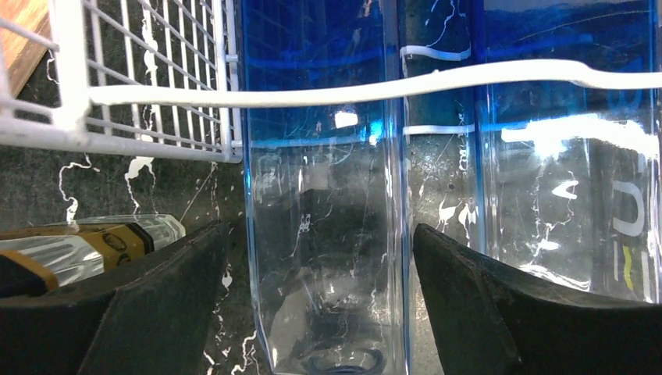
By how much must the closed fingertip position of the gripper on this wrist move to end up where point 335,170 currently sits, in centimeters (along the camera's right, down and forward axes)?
(0.8, -2.9, 4.1)

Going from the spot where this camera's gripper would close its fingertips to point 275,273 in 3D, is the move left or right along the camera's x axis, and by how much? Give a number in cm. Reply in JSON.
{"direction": "left", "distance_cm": 2.6}

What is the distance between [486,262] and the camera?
0.10m

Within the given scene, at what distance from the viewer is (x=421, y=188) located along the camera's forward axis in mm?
191

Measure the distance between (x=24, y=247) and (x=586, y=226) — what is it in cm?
25.8

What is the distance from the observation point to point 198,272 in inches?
4.56

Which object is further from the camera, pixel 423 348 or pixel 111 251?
pixel 423 348

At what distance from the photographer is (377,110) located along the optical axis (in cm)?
18.8

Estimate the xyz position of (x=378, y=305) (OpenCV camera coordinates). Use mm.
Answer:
(31, 66, 194)

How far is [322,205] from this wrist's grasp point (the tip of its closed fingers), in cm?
4.3

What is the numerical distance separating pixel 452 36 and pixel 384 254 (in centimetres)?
12.7

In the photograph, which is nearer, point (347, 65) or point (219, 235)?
point (219, 235)

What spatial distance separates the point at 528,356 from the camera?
0.07m

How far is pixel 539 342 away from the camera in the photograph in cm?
6.3

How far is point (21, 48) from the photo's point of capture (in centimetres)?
17.3

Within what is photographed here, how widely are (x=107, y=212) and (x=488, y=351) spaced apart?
19.8 cm

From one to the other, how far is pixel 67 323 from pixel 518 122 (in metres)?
0.21

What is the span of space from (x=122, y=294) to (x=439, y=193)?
0.16 metres

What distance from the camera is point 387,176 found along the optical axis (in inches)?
7.51

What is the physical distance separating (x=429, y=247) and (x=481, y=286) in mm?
41

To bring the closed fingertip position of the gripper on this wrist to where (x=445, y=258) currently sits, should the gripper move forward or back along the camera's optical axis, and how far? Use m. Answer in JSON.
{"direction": "back", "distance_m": 0.038}

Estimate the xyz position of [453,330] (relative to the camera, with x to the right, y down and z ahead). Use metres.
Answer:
(0.040, 0.044, 0.105)

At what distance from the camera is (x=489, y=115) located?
0.622 ft

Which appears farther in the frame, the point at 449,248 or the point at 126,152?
the point at 449,248

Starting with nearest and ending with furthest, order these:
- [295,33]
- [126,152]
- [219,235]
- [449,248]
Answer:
[126,152] < [449,248] < [219,235] < [295,33]

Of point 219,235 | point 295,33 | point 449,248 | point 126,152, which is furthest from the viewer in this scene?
point 295,33

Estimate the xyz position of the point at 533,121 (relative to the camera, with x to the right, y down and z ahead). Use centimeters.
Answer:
(11.8, -3.9, 19.0)
